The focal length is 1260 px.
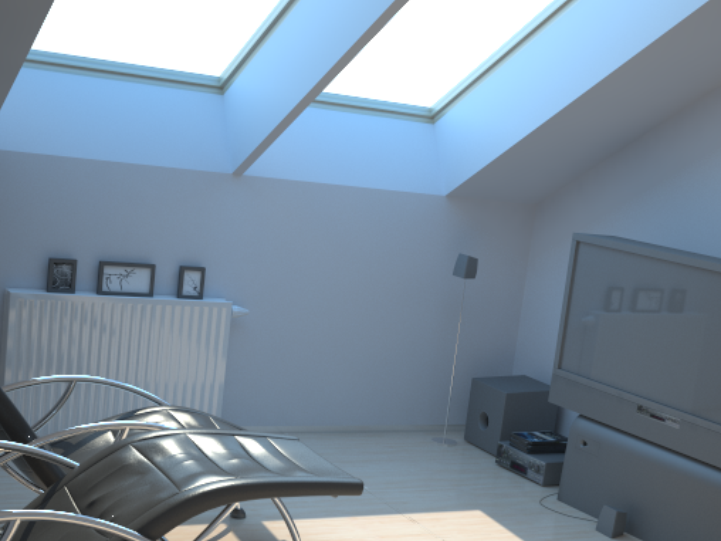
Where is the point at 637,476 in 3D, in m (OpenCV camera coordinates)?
(1.41, 1.04, 6.26)

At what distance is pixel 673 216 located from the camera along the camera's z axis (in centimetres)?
692

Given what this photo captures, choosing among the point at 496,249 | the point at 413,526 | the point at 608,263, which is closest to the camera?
the point at 413,526

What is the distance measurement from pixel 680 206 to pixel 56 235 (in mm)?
3359

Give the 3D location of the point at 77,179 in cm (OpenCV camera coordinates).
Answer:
(-147, -47, 681)

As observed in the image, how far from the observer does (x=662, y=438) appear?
6.17 meters

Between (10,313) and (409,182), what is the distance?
8.10 ft

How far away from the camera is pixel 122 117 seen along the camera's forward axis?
701 centimetres

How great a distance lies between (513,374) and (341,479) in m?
4.15

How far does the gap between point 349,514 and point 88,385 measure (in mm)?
1691

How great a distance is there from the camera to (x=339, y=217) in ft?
24.7

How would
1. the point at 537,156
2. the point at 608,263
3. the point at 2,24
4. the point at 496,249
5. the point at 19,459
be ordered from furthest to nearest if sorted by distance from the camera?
the point at 496,249
the point at 537,156
the point at 608,263
the point at 2,24
the point at 19,459

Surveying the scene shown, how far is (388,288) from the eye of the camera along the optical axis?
7731mm

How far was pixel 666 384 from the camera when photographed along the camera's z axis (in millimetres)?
6186

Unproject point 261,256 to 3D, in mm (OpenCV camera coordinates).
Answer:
(-561, -78, 7333)

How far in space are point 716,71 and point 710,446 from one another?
6.48 ft

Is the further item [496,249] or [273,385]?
[496,249]

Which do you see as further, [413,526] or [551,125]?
[551,125]

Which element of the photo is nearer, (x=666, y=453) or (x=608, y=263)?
(x=666, y=453)

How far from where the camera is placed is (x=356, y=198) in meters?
7.54

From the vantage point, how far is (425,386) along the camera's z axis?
7.96 meters

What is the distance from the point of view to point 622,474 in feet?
20.8

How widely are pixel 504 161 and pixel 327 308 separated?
1369mm
